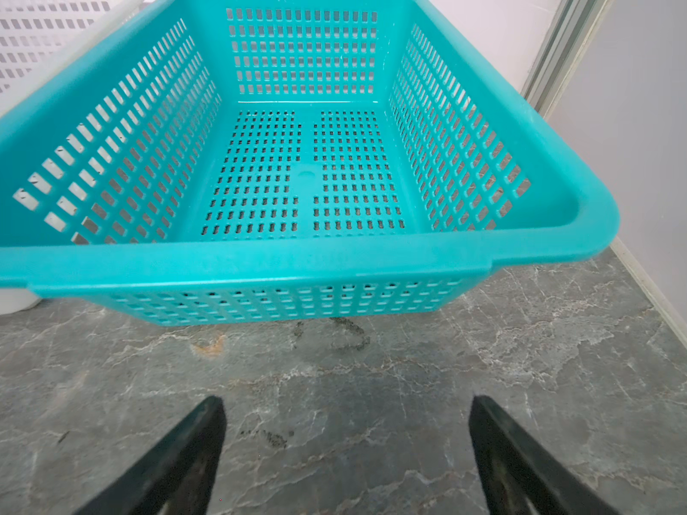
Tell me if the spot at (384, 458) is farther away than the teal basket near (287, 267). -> Yes
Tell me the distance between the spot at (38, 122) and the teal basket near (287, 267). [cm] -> 14.8 centimeters
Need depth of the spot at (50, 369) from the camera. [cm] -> 17.3 centimeters
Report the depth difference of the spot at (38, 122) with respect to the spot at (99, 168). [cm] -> -3.2 centimeters
